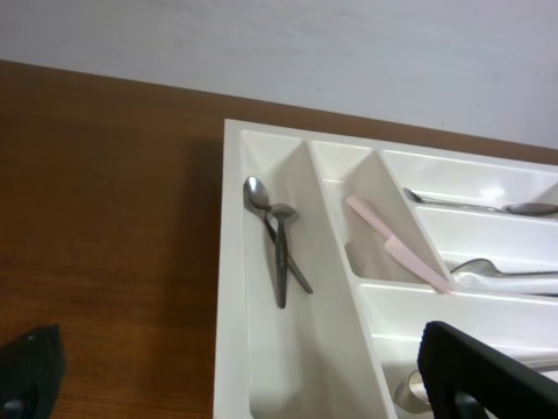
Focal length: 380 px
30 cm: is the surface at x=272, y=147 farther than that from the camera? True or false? True.
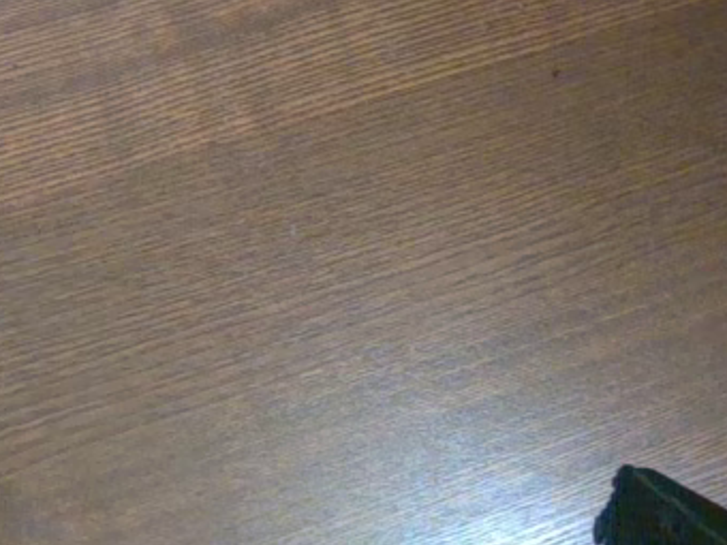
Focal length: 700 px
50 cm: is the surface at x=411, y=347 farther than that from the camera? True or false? False.
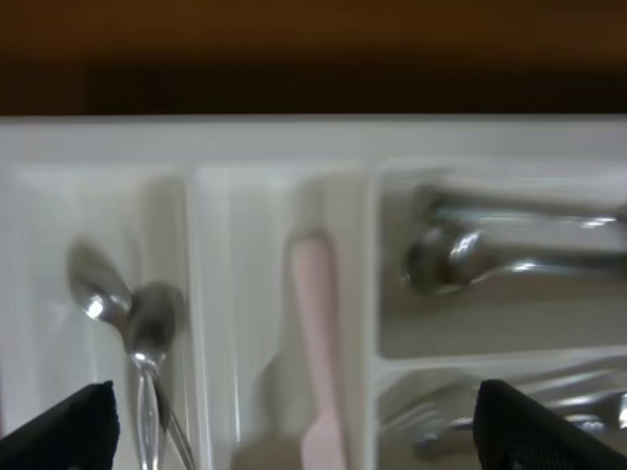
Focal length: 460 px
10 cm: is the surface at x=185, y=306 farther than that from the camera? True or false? True.
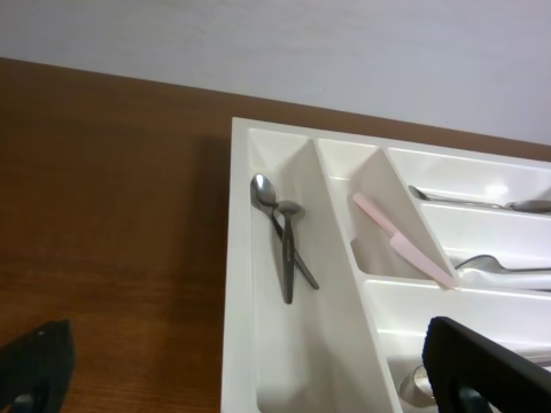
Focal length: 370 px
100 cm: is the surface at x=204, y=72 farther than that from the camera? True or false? False.
